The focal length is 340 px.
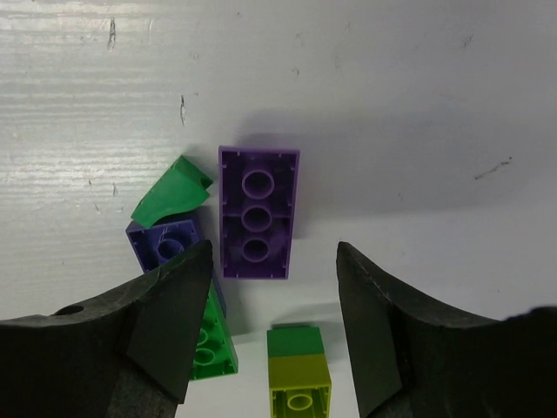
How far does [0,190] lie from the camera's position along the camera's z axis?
15.3cm

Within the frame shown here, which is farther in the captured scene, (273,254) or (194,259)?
(273,254)

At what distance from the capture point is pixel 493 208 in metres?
0.180

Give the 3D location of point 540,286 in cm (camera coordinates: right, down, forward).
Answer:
(15.9, 4.9, 21.0)

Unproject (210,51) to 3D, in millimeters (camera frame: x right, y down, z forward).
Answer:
(-30, -61, 134)

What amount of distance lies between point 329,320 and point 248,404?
0.094m

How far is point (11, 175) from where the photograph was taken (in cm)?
15.0

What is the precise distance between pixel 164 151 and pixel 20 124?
0.058 meters

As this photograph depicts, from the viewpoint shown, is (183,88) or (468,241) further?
(468,241)

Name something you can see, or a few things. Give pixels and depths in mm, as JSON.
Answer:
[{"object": "upturned purple brick", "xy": [258, 212], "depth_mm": 150}, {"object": "green brick", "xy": [209, 344], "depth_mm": 181}, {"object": "blue-purple brick", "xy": [164, 244], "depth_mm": 162}]

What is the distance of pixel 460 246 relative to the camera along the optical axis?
0.624ft

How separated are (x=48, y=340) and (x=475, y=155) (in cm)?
17.8

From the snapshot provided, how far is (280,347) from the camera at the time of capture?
19.3cm

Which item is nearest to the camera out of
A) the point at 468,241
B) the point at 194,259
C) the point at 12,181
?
the point at 194,259

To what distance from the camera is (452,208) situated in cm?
17.8

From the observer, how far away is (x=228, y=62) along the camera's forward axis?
137 millimetres

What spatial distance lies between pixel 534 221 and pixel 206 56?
189 mm

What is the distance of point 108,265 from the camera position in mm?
176
